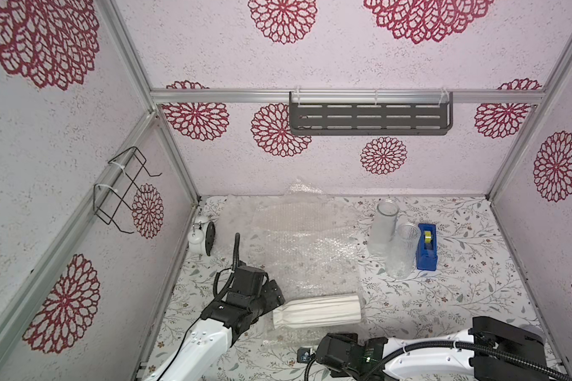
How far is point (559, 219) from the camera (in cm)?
92.3
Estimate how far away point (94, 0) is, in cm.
74.0
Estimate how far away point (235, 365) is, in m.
0.837
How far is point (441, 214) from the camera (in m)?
1.188
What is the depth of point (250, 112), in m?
1.006
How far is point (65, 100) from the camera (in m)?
0.663
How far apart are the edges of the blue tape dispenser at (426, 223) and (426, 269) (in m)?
0.152
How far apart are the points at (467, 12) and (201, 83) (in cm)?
75.2
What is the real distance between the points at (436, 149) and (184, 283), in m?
0.968
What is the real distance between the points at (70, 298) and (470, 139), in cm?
121.8
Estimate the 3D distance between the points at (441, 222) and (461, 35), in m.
0.597
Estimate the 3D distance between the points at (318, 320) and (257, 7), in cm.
82.1
